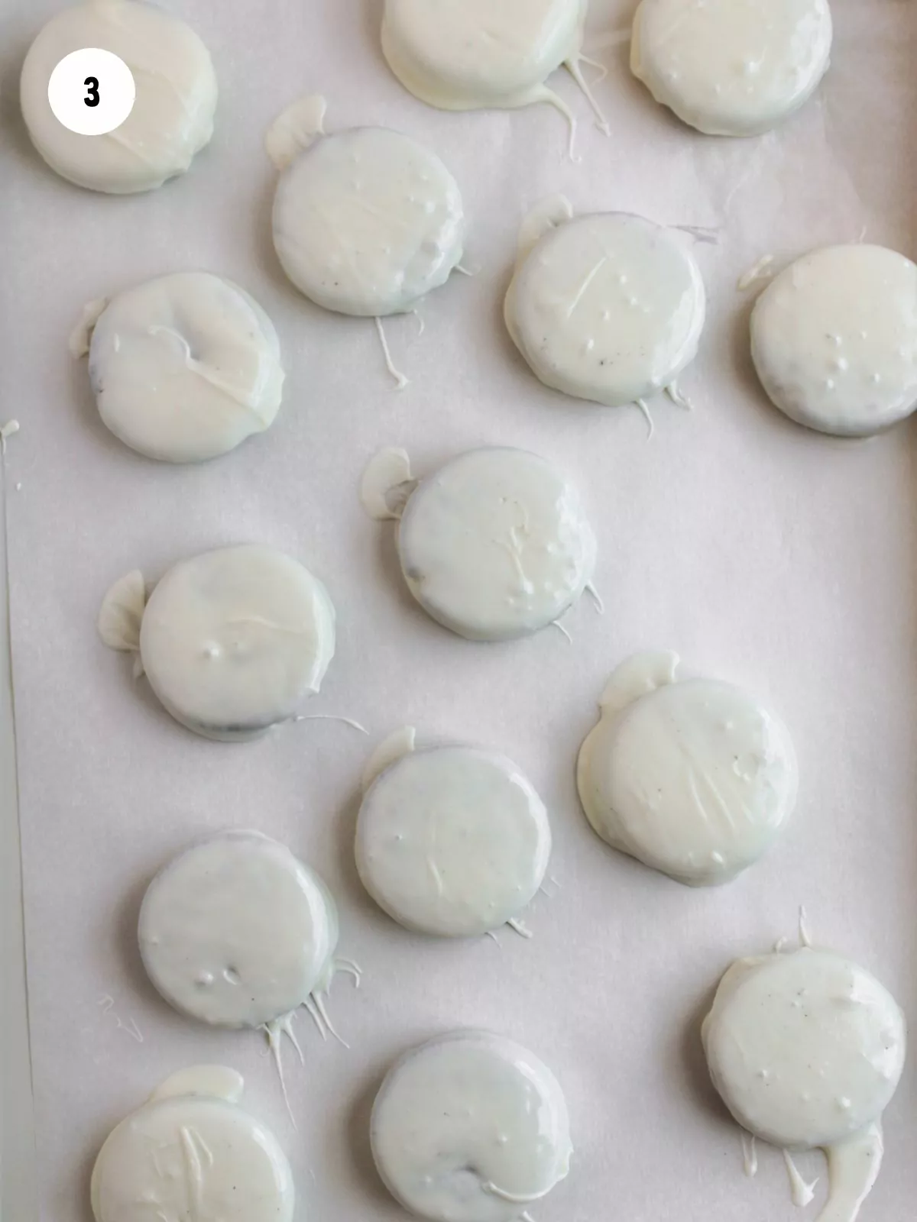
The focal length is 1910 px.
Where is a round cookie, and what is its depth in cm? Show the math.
Position in the image: (226, 637)
Endpoints: (99, 622), (332, 651)
Size in the image = √((332 - 99)² + (651 - 622)²) = 235 px
Actual size ≈ 5.8 cm
Distance = focal length · actual size / size in the image = 1910 · 5.8 / 235 = 47.1 cm
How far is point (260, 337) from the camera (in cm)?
48.4
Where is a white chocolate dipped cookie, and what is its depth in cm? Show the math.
Position in the image: (362, 215)
Endpoints: (289, 108), (406, 382)
Size in the image = √((406 - 289)² + (382 - 108)²) = 298 px
Actual size ≈ 7.6 cm
Distance = focal length · actual size / size in the image = 1910 · 7.6 / 298 = 48.7 cm
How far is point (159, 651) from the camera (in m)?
0.476
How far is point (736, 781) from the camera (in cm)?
47.1
